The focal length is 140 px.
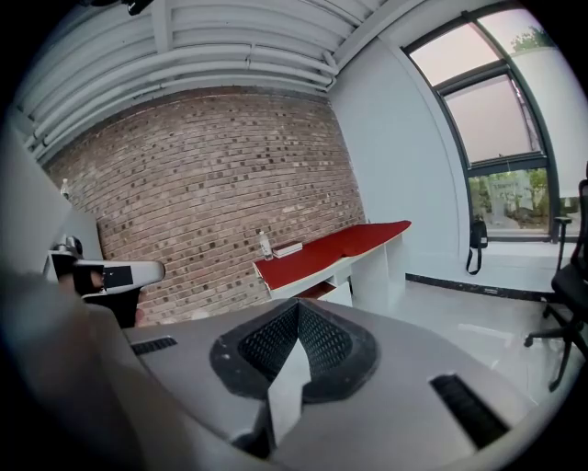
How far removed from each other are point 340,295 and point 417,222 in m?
1.150

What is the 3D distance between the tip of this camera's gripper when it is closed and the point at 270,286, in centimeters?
50.9

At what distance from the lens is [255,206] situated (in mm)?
1113

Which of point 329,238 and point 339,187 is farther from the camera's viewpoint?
point 339,187

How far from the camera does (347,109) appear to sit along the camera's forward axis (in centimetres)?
132.6

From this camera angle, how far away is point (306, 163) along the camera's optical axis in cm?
132.4

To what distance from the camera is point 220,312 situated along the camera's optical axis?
969 mm

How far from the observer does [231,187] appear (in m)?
1.030

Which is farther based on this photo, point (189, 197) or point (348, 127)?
point (348, 127)

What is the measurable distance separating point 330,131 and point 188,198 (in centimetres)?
168.9

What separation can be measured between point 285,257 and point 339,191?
0.988m

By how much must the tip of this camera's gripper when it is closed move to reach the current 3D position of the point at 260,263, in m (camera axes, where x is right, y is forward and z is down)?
(-0.266, 0.896, 0.187)

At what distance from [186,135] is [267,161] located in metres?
0.765

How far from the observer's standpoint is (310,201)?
1334mm

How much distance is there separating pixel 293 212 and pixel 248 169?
543mm

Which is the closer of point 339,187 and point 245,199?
point 245,199

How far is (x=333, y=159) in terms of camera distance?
1479 millimetres

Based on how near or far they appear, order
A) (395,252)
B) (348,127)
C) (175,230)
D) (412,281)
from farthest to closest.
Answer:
(348,127)
(412,281)
(395,252)
(175,230)

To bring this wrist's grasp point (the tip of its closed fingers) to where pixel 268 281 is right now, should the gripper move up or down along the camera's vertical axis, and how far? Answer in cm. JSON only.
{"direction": "down", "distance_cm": 18.8}

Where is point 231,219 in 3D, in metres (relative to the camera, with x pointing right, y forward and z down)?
(-0.514, 1.034, -0.096)

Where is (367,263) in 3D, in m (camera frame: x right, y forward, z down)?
(0.618, 1.129, 0.283)

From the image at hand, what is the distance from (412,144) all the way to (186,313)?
243.0cm

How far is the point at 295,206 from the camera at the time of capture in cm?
126.8

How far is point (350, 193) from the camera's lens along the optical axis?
1.576 meters

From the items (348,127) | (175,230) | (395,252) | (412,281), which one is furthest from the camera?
(348,127)

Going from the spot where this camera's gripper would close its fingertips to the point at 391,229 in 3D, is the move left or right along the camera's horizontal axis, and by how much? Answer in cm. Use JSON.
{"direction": "right", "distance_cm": 71.7}

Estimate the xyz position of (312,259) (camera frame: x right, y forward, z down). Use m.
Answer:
(0.092, 0.786, 0.164)
